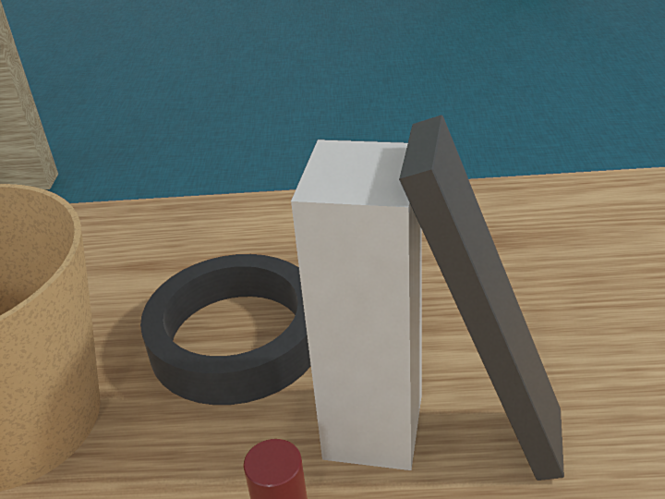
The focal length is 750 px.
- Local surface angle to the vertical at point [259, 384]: 0 deg
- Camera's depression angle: 37 deg
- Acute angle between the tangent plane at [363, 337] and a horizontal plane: 90 deg
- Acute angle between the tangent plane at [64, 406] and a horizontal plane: 80 deg
